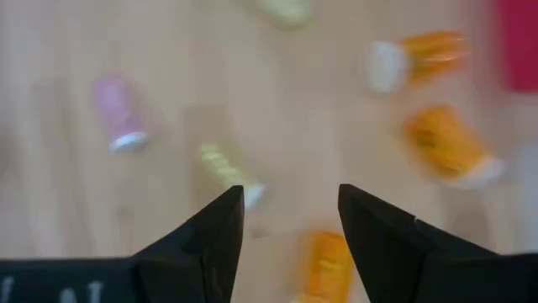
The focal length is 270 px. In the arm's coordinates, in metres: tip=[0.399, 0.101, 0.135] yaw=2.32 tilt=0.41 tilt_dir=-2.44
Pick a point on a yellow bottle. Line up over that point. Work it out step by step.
Yellow bottle: pixel (227, 172)
Where the gripper would land: (276, 179)
Gap right in the picture ≈ -0.046 m
Gap up in the picture ≈ 0.006 m
Picture right, in the arm's axes = (cos(yaw), sin(yaw)) = (cos(2.32), sin(2.32)) = (-0.681, 0.732)
Picture up, in the arm's axes = (-sin(yaw), cos(yaw)) = (-0.732, -0.681)
Move = gap right * picture right + gap up * picture up = -0.046 * (-0.681, 0.732) + 0.006 * (-0.732, -0.681) = (0.027, -0.038) m
Target = tip + move = (0.399, 0.101) + (0.027, -0.038) = (0.426, 0.063) m
Length of the move = sqrt(0.027^2 + (-0.038)^2) = 0.047 m
Lined up before the move (within 0.02 m)? 0.047 >= 0.02, so no
